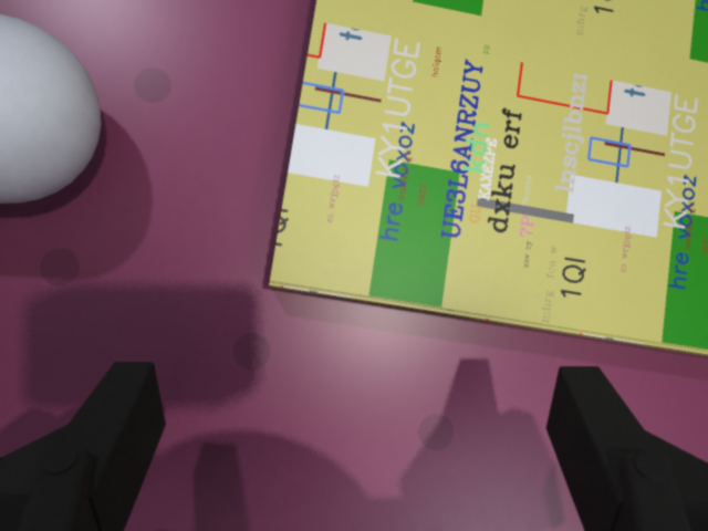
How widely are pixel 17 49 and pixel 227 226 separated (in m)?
0.058

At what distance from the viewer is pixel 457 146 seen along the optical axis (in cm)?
14.6

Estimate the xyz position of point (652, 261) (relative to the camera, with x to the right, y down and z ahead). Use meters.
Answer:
(0.073, -0.001, 0.149)

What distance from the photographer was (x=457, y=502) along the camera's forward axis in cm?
15.1

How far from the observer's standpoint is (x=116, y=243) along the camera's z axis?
0.148m

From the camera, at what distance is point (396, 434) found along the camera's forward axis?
0.496ft

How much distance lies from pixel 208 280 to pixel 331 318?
0.032 meters

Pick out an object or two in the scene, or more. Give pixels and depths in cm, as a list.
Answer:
- book [507, 165]: 14.7 cm

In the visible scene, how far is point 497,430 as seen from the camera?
0.154 metres

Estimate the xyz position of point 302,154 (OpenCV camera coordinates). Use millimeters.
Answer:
(-12, -26, 142)

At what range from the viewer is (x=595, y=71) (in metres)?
0.152

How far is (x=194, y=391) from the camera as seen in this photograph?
0.147m

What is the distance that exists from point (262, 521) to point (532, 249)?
92 mm

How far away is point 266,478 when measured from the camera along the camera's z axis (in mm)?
147

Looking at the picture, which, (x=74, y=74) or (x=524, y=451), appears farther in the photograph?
(x=524, y=451)

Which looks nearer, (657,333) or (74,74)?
(74,74)

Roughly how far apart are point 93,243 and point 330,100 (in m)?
0.067
